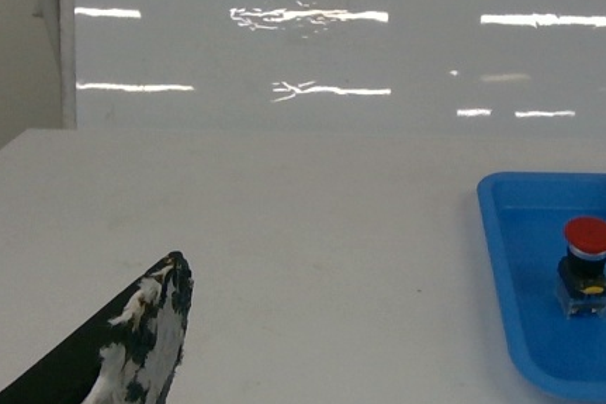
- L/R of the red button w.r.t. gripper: Right
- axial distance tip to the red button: 245 mm
